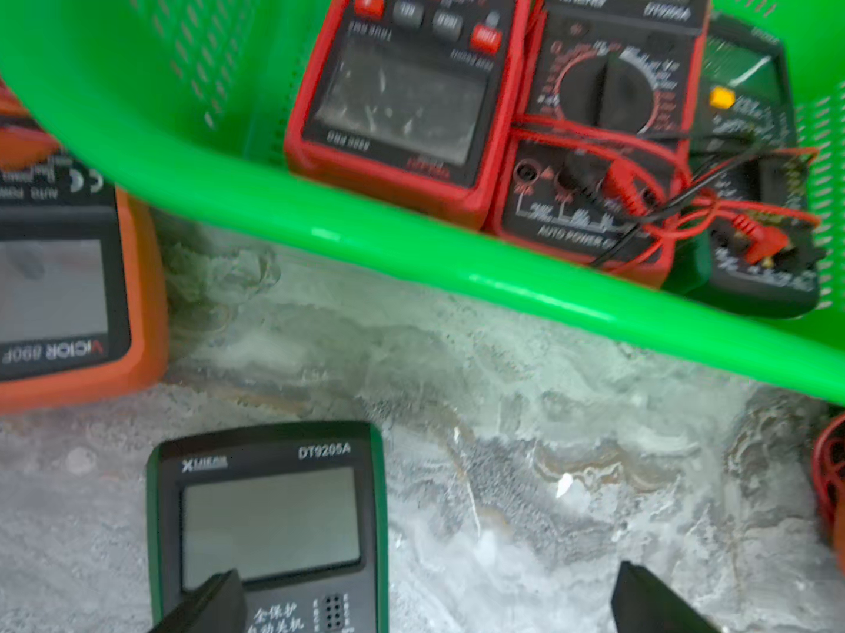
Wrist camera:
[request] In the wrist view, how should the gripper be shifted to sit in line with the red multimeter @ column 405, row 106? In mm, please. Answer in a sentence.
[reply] In the wrist camera view, aligning the jaws with the red multimeter @ column 405, row 106 takes a move of 9 millimetres left and 101 millimetres up.
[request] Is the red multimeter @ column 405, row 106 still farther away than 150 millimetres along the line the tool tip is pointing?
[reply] No.
